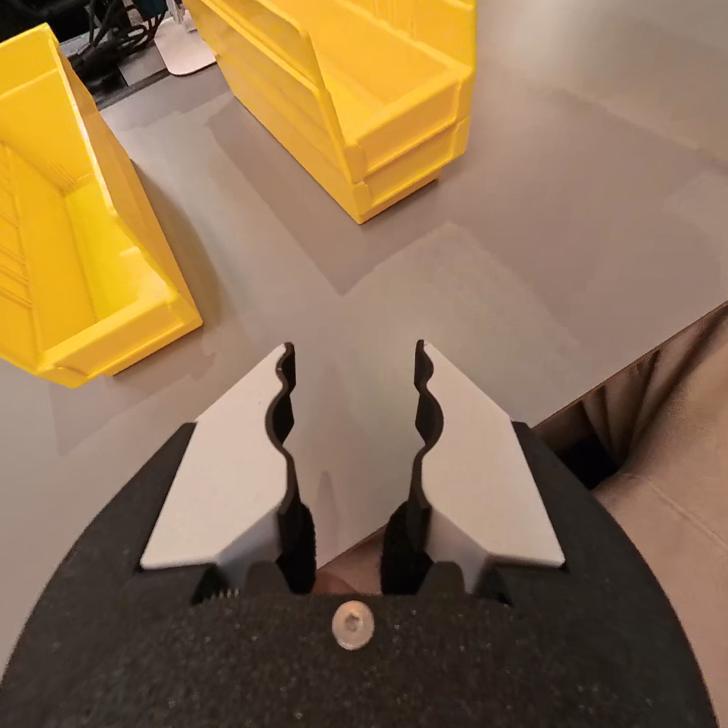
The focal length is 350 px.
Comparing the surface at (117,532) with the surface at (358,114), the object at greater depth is the surface at (358,114).
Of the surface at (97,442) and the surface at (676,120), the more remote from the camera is the surface at (676,120).
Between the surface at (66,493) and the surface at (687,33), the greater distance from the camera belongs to the surface at (687,33).
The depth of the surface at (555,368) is 214 millimeters.
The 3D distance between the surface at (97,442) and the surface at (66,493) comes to 36 millimeters.
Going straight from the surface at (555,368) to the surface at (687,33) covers 360 millimeters.
